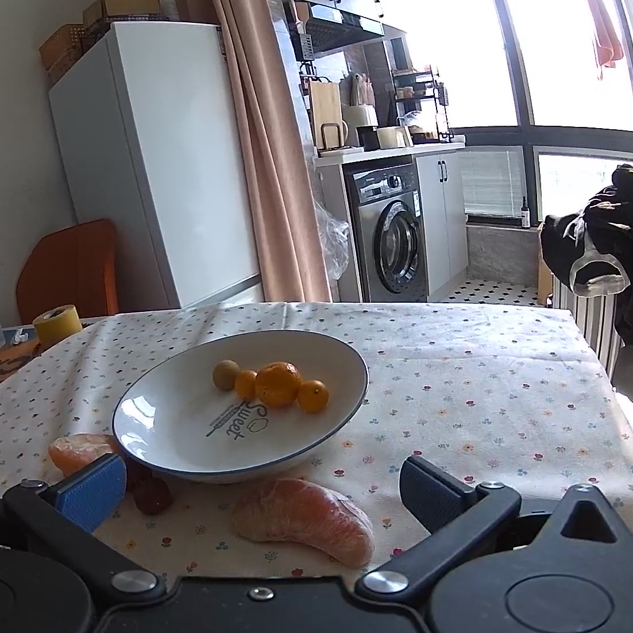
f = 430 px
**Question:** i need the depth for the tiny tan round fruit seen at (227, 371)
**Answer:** ~39.9 cm

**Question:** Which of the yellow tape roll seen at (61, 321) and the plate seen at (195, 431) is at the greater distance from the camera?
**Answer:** The yellow tape roll

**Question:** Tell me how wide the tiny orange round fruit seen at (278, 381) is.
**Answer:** ~3.9 cm

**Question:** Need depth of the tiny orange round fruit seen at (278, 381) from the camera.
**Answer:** ~34.9 cm

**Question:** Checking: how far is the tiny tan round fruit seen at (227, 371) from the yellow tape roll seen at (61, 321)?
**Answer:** ~39.2 cm

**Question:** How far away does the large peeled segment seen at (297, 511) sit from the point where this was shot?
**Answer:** ~23.8 cm

